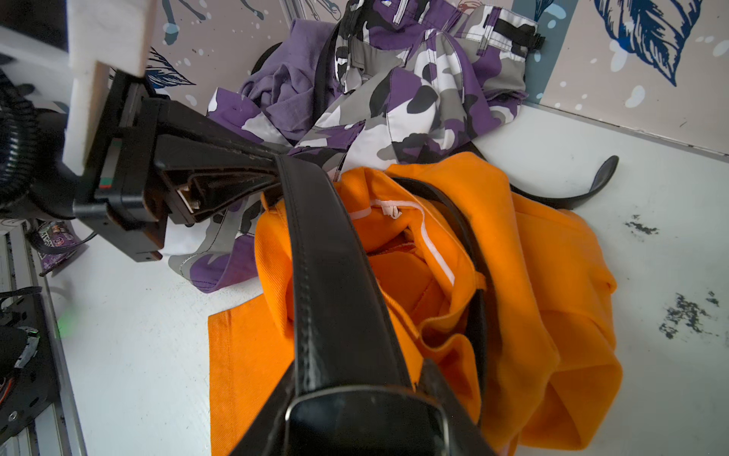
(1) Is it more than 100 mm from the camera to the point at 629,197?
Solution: yes
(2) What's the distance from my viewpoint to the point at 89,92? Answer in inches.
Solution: 4 in
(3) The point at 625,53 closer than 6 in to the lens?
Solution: no
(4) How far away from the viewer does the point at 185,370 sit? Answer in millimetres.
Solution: 302 mm
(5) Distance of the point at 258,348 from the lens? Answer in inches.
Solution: 12 in
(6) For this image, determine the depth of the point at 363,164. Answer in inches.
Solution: 13 in
